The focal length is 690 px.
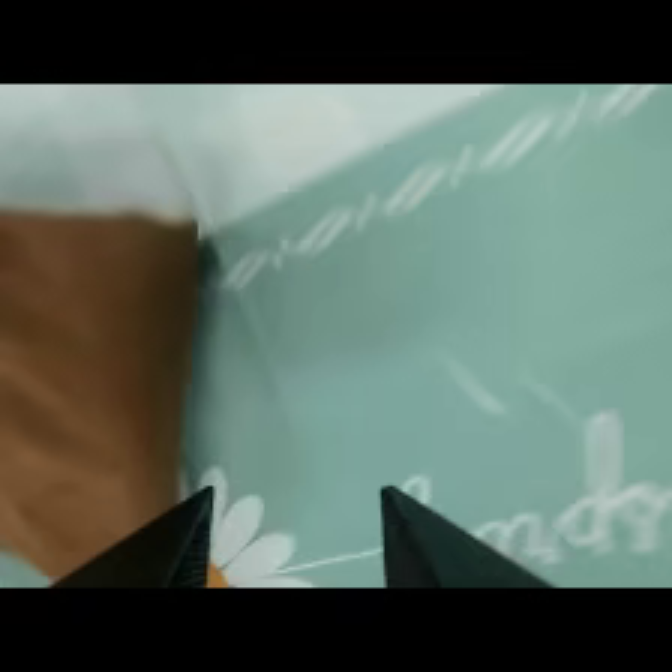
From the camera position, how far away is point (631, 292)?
211 millimetres

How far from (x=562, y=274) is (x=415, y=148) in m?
0.065

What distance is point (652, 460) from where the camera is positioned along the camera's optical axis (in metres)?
0.216

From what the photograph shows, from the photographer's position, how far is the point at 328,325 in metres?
0.259

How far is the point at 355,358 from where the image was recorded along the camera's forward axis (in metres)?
0.255

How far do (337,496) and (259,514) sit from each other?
0.129 ft

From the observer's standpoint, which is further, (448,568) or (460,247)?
(460,247)

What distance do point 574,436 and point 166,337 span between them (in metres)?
0.158

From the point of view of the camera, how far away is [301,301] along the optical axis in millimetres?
262

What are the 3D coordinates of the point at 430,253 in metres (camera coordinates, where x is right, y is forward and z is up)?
(0.048, 0.237, 0.041)

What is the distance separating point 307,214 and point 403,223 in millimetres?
37

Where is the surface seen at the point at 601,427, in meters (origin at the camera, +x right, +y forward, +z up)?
(0.099, 0.220, -0.017)

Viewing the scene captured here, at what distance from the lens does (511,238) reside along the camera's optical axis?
0.224m

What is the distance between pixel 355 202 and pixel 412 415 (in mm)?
79

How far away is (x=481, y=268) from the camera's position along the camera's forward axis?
23.0 cm

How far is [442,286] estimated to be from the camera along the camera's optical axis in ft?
0.776

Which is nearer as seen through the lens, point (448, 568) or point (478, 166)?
point (448, 568)

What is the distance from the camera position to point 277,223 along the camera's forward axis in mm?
261

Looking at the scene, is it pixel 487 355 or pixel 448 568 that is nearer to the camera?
pixel 448 568

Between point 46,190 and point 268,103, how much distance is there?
116mm

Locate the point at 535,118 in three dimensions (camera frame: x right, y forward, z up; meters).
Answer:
(0.076, 0.216, 0.080)
